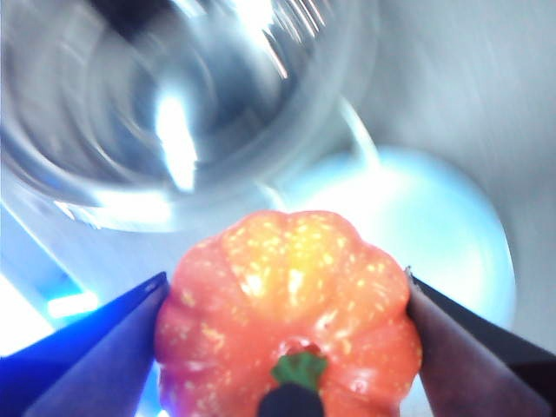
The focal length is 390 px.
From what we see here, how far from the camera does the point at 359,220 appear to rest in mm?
337

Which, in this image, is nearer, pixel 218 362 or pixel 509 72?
pixel 218 362

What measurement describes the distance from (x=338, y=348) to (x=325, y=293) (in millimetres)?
13

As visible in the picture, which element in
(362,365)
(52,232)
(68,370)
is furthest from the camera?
(52,232)

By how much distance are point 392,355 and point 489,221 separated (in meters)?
0.254

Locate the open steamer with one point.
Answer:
(164, 103)

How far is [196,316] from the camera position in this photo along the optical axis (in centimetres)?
9.8

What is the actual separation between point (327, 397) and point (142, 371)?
0.165 feet

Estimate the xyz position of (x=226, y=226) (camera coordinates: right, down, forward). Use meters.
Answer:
(-0.052, 0.017, 0.345)

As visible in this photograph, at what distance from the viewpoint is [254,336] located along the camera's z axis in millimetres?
95

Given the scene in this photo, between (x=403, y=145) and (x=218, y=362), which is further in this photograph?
(x=403, y=145)

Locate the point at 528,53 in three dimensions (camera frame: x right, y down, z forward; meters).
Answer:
(0.208, -0.131, 0.335)

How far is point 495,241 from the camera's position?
314 mm

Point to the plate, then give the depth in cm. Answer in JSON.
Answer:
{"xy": [408, 226], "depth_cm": 33.4}

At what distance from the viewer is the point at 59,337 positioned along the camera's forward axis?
8.6cm

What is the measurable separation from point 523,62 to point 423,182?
0.137 m

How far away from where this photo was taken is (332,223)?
0.111 meters

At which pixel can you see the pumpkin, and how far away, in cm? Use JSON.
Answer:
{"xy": [292, 316], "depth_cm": 9.5}

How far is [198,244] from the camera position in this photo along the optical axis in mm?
116

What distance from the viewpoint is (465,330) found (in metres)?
0.092
